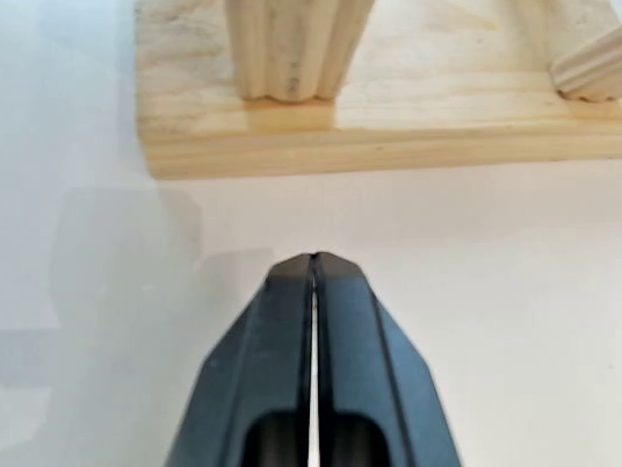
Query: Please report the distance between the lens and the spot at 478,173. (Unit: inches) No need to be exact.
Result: 7
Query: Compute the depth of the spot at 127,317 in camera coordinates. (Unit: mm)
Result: 114
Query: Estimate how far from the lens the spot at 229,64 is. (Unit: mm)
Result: 124
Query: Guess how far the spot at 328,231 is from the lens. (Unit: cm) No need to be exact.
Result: 14
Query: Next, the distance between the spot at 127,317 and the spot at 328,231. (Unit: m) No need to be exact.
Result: 0.08
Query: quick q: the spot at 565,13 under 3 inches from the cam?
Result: no
